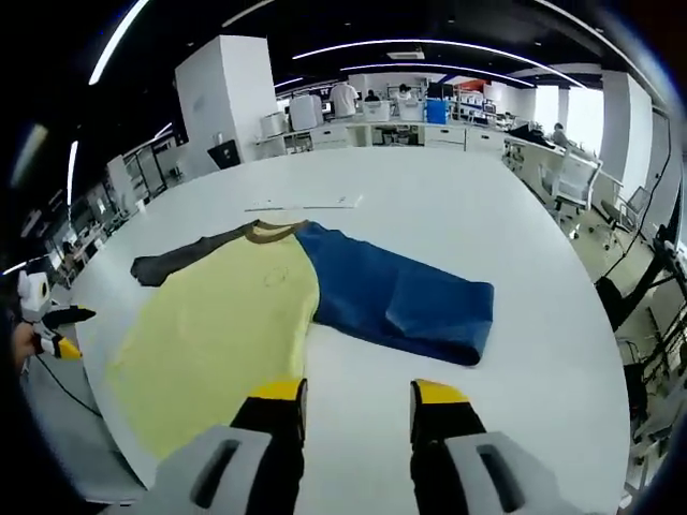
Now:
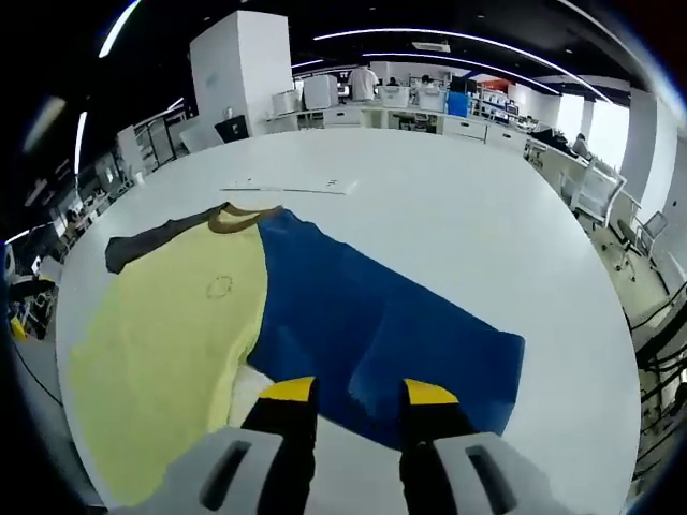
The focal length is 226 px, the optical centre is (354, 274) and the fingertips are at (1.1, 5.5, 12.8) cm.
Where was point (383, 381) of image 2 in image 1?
[409, 323]
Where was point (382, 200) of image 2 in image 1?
[385, 209]
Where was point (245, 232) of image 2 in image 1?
[283, 240]
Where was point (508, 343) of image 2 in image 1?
[480, 288]
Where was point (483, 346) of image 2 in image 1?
[465, 293]
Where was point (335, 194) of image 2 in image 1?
[348, 208]
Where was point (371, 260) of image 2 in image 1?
[386, 250]
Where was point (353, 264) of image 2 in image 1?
[374, 254]
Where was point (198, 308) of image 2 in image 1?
[258, 295]
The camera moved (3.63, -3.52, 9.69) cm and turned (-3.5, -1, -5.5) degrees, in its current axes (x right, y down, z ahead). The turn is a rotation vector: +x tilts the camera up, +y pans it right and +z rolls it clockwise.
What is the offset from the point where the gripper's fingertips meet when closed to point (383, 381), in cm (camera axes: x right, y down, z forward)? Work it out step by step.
Match in image 1: (409, 323)
Lens distortion: too large to triangulate
Estimated depth ≈ 13.4 cm
Right of the camera ≈ 1.9 cm
Down from the camera ≈ 6.9 cm
Offset = (right, down, depth) - fingertips = (1.9, 6.9, 13.4) - (1.1, 5.5, 12.8) = (0.8, 1.4, 0.6) cm
Between the fingers? maybe
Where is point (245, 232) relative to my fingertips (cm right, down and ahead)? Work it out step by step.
Match in image 1: (283, 240)
Lens distortion: too large to triangulate
Estimated depth ≈ 26.5 cm
Right of the camera ≈ -14.1 cm
Down from the camera ≈ -5.5 cm
Offset = (right, down, depth) - fingertips = (-14.1, -5.5, 26.5) - (1.1, 5.5, 12.8) = (-15.2, -11.0, 13.7) cm
Between the fingers? no
